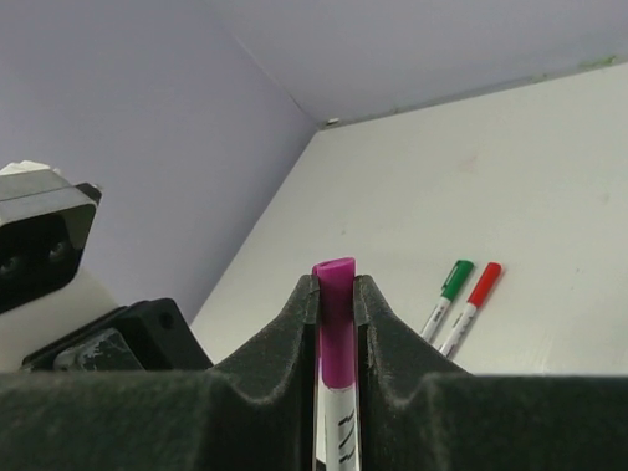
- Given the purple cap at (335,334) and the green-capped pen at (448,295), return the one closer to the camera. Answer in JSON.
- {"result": "purple cap"}
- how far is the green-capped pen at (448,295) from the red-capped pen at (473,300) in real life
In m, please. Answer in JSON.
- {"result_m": 0.027}
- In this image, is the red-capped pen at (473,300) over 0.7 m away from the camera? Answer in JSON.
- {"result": false}
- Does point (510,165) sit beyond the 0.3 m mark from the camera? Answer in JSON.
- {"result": true}
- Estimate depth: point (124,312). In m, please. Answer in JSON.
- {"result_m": 0.198}
